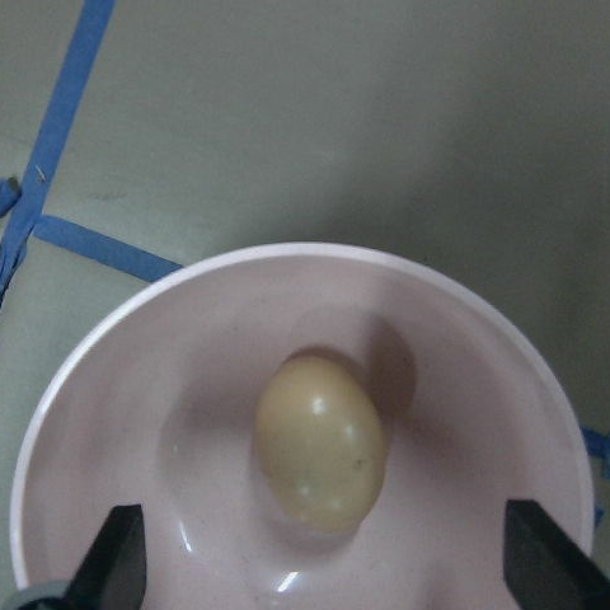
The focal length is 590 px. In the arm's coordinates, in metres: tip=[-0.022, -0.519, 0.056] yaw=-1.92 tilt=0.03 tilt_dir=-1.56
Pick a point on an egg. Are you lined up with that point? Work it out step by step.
Egg: at (319, 439)
Spot straight below the gripper: (312, 487)
Error right in the picture ≈ 0.002 m
Error up in the picture ≈ 0.015 m
Picture right, in the arm's axes = (cos(yaw), sin(yaw)) = (cos(-1.92), sin(-1.92)) = (-0.342, -0.940)
Picture up, in the arm's axes = (-sin(yaw), cos(yaw)) = (0.940, -0.342)
Move = error right × picture right + error up × picture up = 0.002 × (-0.342, -0.940) + 0.015 × (0.940, -0.342) = (0.013, -0.007) m
Target = tip + move = (-0.022, -0.519) + (0.013, -0.007) = (-0.009, -0.526) m
Length of the move = √(0.013² + (-0.007)²) = 0.015 m
Lined up (within 0.02 m)? 0.015 < 0.02, so yes
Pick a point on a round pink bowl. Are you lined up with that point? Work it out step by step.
Round pink bowl: at (141, 420)
Spot straight below the gripper: (312, 487)
Error right in the picture ≈ -0.056 m
Error up in the picture ≈ 0.017 m
Picture right, in the arm's axes = (cos(yaw), sin(yaw)) = (cos(-1.92), sin(-1.92)) = (-0.342, -0.940)
Picture up, in the arm's axes = (-sin(yaw), cos(yaw)) = (0.940, -0.342)
Move = error right × picture right + error up × picture up = -0.056 × (-0.342, -0.940) + 0.017 × (0.940, -0.342) = (0.035, 0.047) m
Target = tip + move = (-0.022, -0.519) + (0.035, 0.047) = (0.013, -0.472) m
Length of the move = √(0.035² + 0.047²) = 0.059 m
Lined up (within 0.02 m)? 0.059 ≥ 0.02, so no
